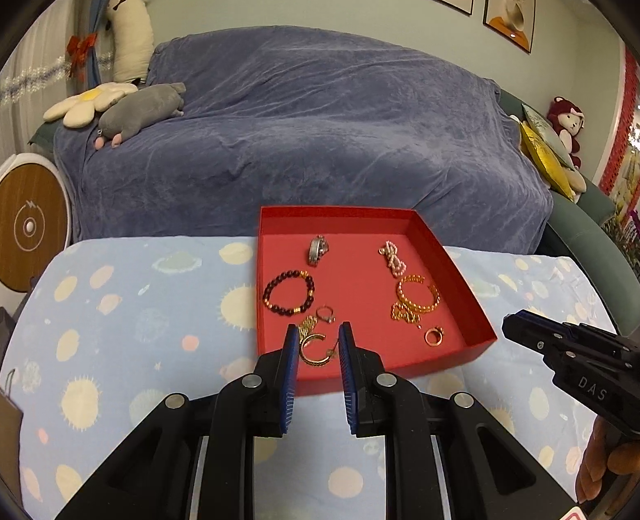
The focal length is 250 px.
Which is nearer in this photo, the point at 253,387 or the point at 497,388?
the point at 253,387

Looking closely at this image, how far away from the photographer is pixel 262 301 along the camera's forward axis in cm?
27.2

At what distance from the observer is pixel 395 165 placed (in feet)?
2.483

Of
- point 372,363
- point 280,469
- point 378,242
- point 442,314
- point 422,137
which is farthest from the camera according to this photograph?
point 422,137

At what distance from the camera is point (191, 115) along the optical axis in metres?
0.895

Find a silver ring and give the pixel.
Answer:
[318,249]

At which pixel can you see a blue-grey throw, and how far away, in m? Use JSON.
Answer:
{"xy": [320, 138], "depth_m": 0.753}

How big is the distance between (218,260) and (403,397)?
0.307 metres

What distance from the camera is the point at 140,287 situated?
270 millimetres

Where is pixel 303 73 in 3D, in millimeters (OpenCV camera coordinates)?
(-72, -825, 902)

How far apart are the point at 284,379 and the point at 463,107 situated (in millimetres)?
1516

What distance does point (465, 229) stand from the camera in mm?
853

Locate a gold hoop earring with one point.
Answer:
(316, 350)

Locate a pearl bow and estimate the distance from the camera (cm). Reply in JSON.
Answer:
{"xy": [392, 259], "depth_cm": 34.4}

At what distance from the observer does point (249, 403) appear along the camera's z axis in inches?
2.62

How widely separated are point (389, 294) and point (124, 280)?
1.180 ft

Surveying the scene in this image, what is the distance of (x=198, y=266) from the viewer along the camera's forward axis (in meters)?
0.311

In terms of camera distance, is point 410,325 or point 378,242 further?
point 378,242

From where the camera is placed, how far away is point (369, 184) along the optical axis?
0.773m

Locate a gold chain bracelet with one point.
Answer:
[418, 298]

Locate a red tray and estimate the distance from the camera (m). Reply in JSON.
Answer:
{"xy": [478, 337], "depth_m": 0.244}

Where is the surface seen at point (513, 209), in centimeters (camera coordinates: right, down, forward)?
(82.6, -22.3, 83.9)

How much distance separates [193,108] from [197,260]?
105.2 centimetres
